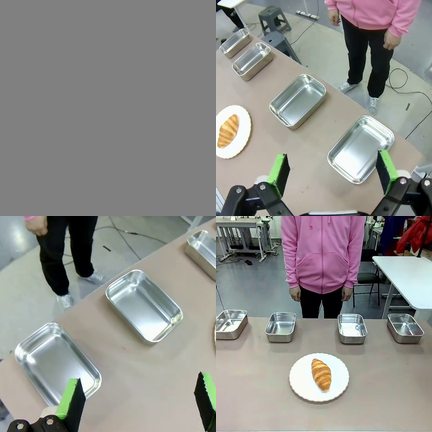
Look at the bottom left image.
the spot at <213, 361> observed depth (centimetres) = 49.4
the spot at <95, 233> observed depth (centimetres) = 181.9
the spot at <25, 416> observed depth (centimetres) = 41.1
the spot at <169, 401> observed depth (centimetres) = 45.0
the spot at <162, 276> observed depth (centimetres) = 58.4
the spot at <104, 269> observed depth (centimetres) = 167.7
